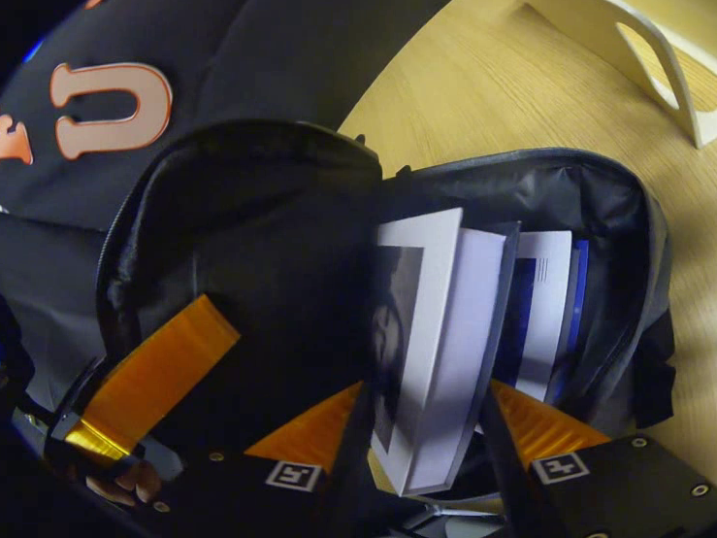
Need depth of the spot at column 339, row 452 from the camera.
7.7 centimeters

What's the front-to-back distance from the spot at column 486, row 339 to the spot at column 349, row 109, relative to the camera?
44.7 centimeters

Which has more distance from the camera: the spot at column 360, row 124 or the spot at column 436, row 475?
The spot at column 360, row 124

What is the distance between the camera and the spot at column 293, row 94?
46.6 centimeters

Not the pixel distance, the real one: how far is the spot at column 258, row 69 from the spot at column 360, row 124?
21.8 centimeters

